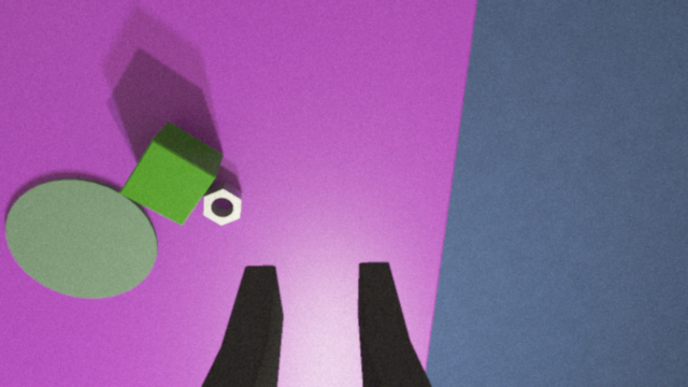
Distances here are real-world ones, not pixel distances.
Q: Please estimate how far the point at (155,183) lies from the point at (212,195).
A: 2 inches
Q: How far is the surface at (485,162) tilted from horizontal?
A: 0 degrees
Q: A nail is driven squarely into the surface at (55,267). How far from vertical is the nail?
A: 0 degrees
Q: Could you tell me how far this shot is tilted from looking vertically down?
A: 26 degrees
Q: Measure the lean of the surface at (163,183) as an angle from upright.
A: 90 degrees
